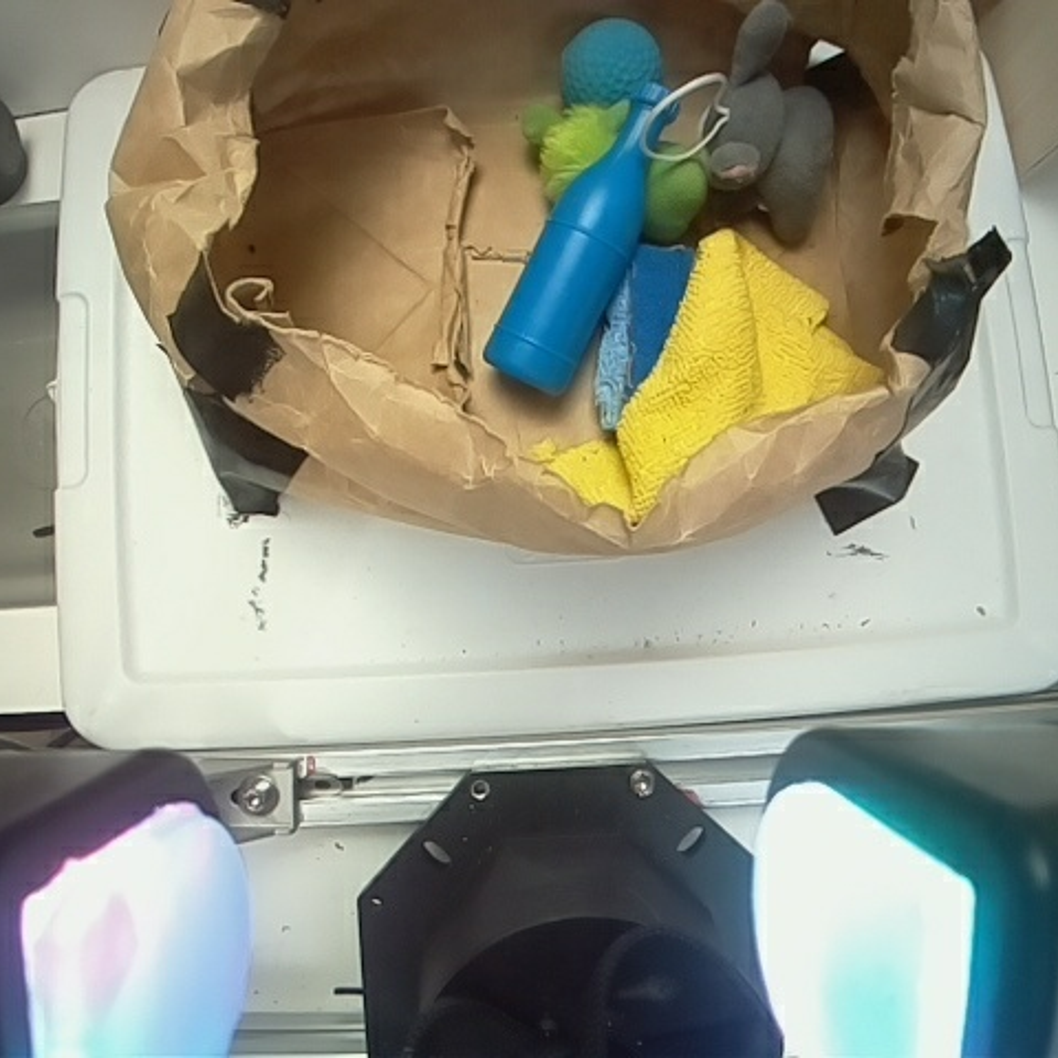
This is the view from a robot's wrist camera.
If the image is read out row by row starting from the top, is the blue bottle at pixel (x=583, y=254) reached after the teal textured ball at pixel (x=613, y=60)?
a. no b. yes
b. yes
Does the left side of the frame lie nearer to the yellow cloth at pixel (x=754, y=351) than the right side does?
a. no b. yes
a. no
